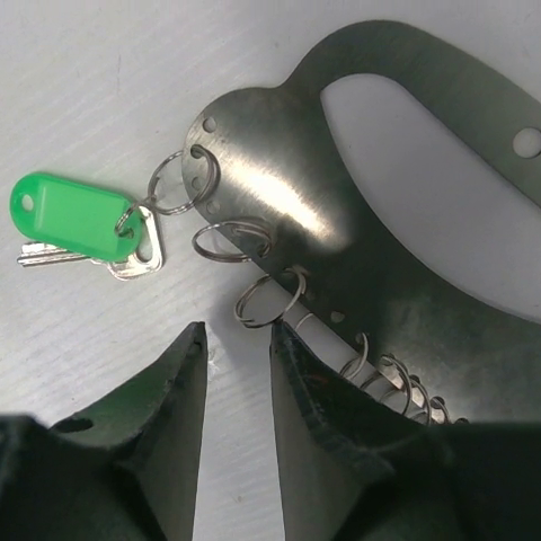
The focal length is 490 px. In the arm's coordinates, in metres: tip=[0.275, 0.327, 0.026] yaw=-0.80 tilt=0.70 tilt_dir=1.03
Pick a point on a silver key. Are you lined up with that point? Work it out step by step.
Silver key: pixel (40, 254)
Going straight down, the gripper lands at: (244, 323)
Error right in the image ≈ -0.072 m
Error up in the image ≈ 0.021 m
Image right, in the arm's axes = (cos(yaw), sin(yaw)) = (cos(-0.80), sin(-0.80)) = (0.697, -0.717)
Image up, in the arm's axes = (-sin(yaw), cos(yaw)) = (0.717, 0.697)
Move = error right × image right + error up × image up = -0.072 × (0.697, -0.717) + 0.021 × (0.717, 0.697) = (-0.035, 0.066) m
New position = tip + move = (0.275, 0.327) + (-0.035, 0.066) = (0.240, 0.393) m
Length of the move = √((-0.035)² + 0.066²) = 0.075 m
Lined up (within 0.02 m)? 0.075 ≥ 0.02, so no
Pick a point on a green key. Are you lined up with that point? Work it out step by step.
Green key: pixel (67, 213)
Going straight down, the gripper lands at: (244, 323)
Error right in the image ≈ -0.057 m
Error up in the image ≈ 0.036 m
Image right, in the arm's axes = (cos(yaw), sin(yaw)) = (cos(-0.80), sin(-0.80)) = (0.697, -0.717)
Image up, in the arm's axes = (-sin(yaw), cos(yaw)) = (0.717, 0.697)
Move = error right × image right + error up × image up = -0.057 × (0.697, -0.717) + 0.036 × (0.717, 0.697) = (-0.014, 0.066) m
New position = tip + move = (0.275, 0.327) + (-0.014, 0.066) = (0.261, 0.393) m
Length of the move = √((-0.014)² + 0.066²) = 0.067 m
Lined up (within 0.02 m)? 0.067 ≥ 0.02, so no
